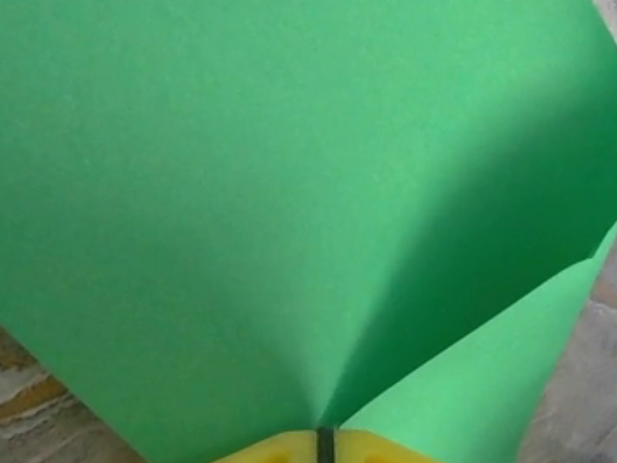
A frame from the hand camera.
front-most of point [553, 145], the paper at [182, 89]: The paper at [182, 89]
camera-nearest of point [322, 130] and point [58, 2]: Point [58, 2]
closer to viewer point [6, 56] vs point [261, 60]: Point [6, 56]
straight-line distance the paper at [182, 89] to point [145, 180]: 1.2 cm
